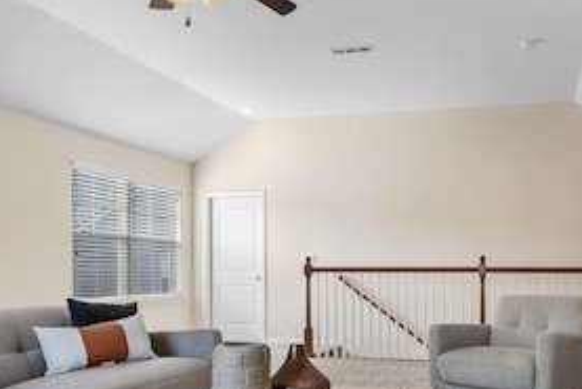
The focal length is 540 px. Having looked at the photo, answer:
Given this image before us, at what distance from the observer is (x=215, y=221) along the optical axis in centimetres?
766

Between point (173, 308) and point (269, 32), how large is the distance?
13.0 feet

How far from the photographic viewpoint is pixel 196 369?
3.22 m

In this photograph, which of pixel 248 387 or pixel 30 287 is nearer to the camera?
pixel 248 387

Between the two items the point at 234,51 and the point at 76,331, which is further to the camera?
the point at 234,51

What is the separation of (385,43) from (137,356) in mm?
3189

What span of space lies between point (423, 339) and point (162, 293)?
334 centimetres

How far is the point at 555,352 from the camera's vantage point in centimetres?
272

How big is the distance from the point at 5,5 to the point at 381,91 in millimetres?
3255

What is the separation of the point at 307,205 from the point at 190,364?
3.98 metres

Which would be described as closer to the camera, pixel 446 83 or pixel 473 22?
pixel 473 22

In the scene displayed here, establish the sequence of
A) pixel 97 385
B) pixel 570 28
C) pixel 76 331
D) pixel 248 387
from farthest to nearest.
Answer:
pixel 570 28 > pixel 76 331 > pixel 97 385 > pixel 248 387

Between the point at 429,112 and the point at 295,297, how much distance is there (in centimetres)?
283

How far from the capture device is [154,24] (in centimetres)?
486

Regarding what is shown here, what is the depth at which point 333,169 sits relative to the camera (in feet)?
22.8

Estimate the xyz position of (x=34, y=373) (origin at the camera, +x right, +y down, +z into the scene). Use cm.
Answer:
(-129, 97, 321)

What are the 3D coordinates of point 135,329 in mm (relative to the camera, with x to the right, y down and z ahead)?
(-863, 814, 3463)

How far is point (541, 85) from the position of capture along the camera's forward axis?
5.45 meters

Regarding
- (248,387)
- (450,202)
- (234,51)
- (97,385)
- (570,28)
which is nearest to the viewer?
(248,387)

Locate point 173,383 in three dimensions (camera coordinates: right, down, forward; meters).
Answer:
(-0.59, 1.01, 3.02)

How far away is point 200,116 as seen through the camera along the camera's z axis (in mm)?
6876

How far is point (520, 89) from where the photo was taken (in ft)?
18.5

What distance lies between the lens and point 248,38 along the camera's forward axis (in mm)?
5030
